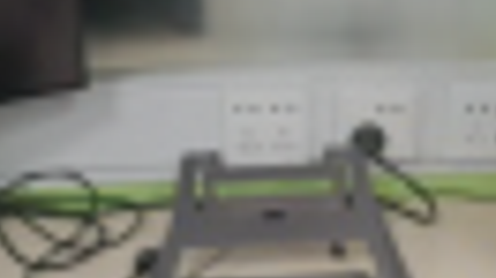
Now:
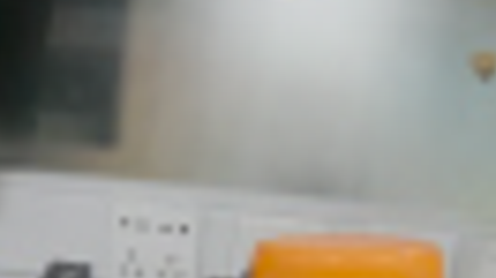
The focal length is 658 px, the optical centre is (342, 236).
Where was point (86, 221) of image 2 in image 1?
[201, 112]
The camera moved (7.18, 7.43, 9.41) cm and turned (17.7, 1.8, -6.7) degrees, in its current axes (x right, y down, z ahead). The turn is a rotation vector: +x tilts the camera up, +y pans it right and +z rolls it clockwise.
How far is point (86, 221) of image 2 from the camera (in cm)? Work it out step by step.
Same point in image 1: (201, 112)
Lens distortion: too large to triangulate
Depth ≈ 57.3 cm
